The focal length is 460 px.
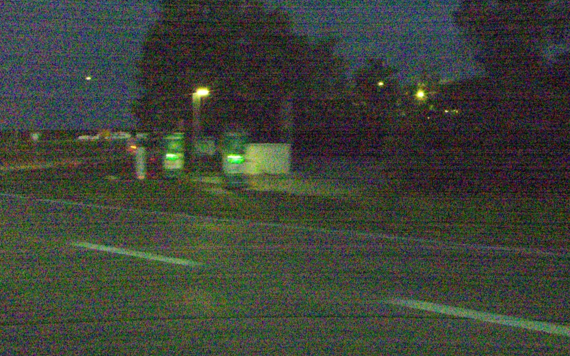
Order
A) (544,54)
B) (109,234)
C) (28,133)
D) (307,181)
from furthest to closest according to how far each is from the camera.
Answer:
(28,133), (544,54), (307,181), (109,234)

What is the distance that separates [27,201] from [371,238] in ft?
38.8

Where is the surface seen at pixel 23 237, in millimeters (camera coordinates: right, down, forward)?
(-4660, 1017, 8751)

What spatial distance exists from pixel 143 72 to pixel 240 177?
21.7 metres

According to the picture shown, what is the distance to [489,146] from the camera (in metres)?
12.1

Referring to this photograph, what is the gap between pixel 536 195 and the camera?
1104cm

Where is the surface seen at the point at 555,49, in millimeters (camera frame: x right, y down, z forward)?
(14859, -6785, 24047)

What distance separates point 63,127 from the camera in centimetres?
3371

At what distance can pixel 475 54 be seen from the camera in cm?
2673

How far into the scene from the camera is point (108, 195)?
15.8 meters

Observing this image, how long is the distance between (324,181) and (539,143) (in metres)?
11.5

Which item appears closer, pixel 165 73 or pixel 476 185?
pixel 476 185

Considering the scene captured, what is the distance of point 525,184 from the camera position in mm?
11585

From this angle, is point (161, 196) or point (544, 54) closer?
point (161, 196)

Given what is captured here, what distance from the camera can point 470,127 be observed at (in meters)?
12.8

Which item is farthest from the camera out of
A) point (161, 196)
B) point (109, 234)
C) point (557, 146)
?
point (161, 196)

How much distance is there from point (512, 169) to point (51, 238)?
1055 centimetres

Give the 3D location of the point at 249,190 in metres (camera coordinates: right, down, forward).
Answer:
(-1.18, 0.40, 16.00)

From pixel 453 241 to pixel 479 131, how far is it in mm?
5214

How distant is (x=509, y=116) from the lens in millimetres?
11934

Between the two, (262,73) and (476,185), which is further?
(262,73)

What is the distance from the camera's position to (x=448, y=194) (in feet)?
39.9

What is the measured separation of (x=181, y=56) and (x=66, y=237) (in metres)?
23.9
